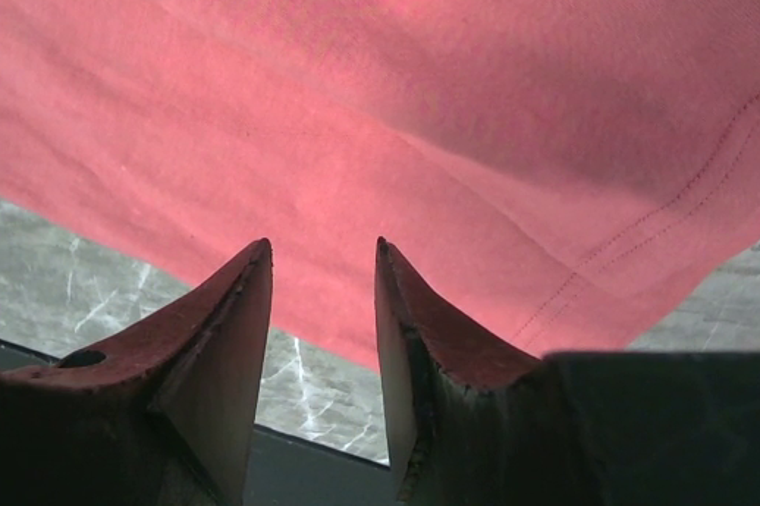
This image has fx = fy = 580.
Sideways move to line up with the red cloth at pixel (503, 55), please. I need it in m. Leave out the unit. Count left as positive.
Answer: -0.056
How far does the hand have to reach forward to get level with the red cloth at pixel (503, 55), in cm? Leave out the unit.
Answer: 6.6
